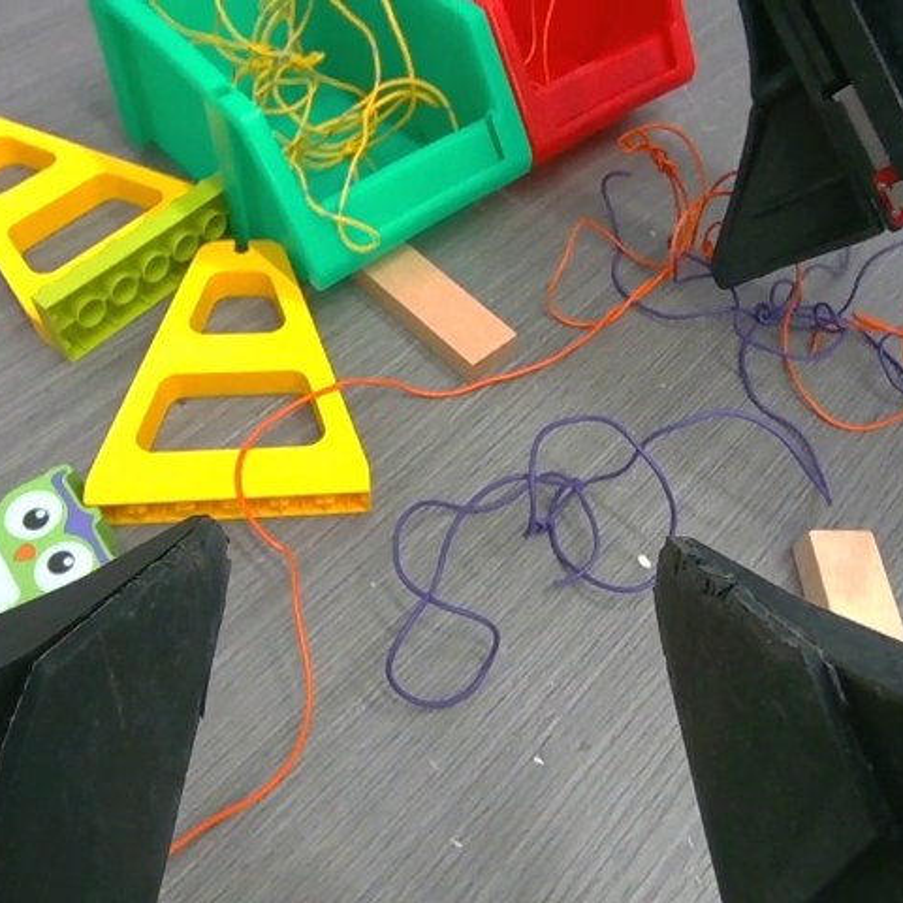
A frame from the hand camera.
How close are the fingertips to the owl toy, distance-wise? Measure in millimetres. A rough figure will do. Answer: That's about 174 millimeters.
Measured only along the gripper's pointing direction, how far away from the fingertips is the yellow triangle seen at 149,488? Measure in millimetres. A rough figure will do. Answer: 84 millimeters in the pointing direction.
How far from the camera would you say the small wooden block seen at 454,324 is? Measure in millimetres. A rough figure will do. Answer: I'd estimate 327 millimeters.
Relative to my fingertips, how far to the side is the yellow triangle seen at 149,488? Measure in millimetres. A rough figure will do. Answer: For the yellow triangle seen at 149,488: 100 millimeters to the left.
